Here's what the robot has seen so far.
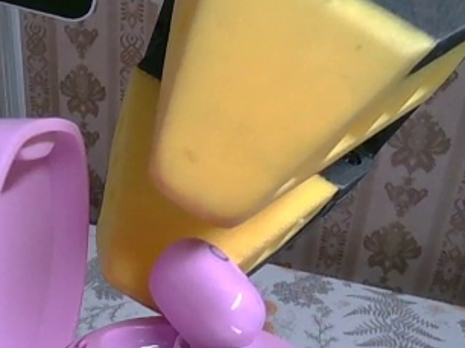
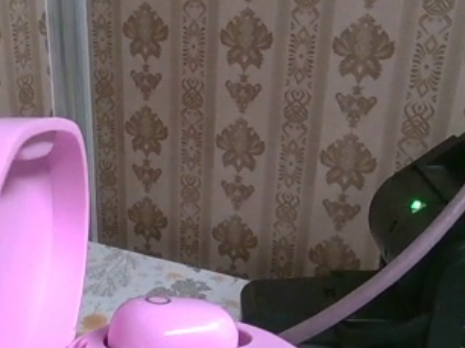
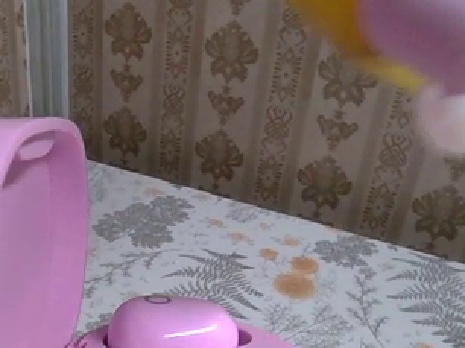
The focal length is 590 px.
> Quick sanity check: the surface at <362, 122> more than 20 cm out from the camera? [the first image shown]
nope
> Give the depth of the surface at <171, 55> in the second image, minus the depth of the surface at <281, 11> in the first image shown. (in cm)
71.0 cm
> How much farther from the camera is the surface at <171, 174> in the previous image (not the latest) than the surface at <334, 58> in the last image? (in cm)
15.4 cm
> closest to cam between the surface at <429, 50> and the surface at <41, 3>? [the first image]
the surface at <429, 50>
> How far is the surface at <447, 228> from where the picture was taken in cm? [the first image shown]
71.4 cm
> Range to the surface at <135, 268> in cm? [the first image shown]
10.1 cm
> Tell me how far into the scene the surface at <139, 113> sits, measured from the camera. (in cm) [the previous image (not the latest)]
83.8 cm
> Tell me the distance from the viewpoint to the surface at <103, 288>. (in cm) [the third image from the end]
63.9 cm
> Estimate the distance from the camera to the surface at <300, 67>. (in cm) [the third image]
71.0 cm
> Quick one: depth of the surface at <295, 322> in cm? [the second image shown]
29.2 cm
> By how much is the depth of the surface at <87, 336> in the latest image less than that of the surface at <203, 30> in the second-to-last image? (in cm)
67.5 cm
